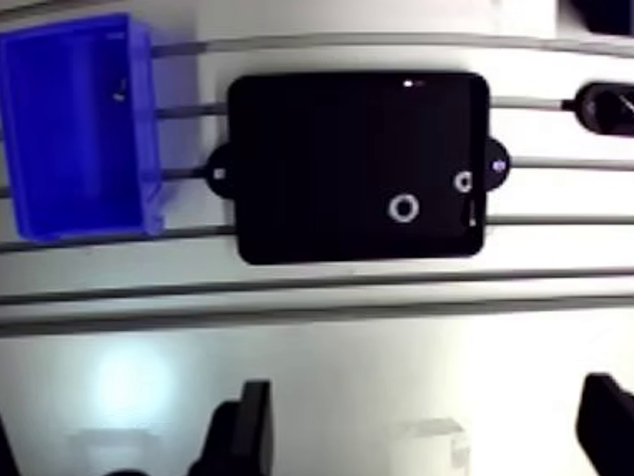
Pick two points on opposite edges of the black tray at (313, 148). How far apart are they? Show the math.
Actual span ≈ 15.0 cm
Opposite edges: (353, 72), (358, 260)
Span in pixels = √((358 − 353)² + (260 − 72)²) = 188 px
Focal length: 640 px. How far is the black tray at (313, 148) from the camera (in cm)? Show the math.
Distance from the camera = focal length × actual span ÷ span in pixels = 640 × 15.0 ÷ 188 = 51.1 cm
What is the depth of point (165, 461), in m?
0.60
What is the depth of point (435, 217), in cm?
50.6
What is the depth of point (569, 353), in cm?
56.8
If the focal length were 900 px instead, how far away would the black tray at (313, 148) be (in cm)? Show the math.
Distance from the camera = focal length × actual span ÷ span in pixels = 900 × 15.0 ÷ 188 = 71.8 cm
